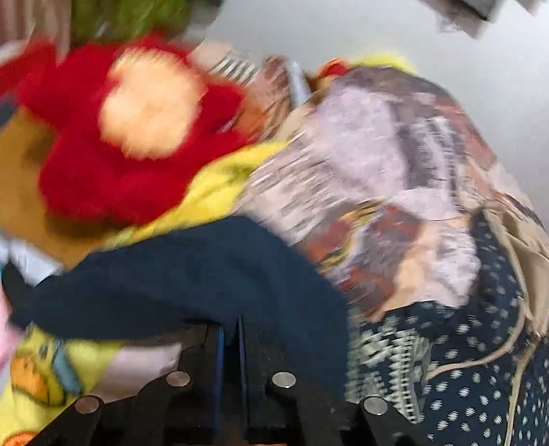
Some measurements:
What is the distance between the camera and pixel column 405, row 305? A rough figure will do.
The camera is separated from pixel column 405, row 305 by 0.27 metres.
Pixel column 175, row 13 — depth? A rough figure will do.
From the viewpoint of this photo, pixel column 175, row 13 is 1.05 metres away.
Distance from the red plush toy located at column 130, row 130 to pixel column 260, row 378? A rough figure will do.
distance from pixel column 260, row 378 to the red plush toy located at column 130, row 130 is roughly 0.27 metres
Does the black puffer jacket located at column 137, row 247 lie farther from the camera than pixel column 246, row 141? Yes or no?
No black puffer jacket in view, so I can't say.
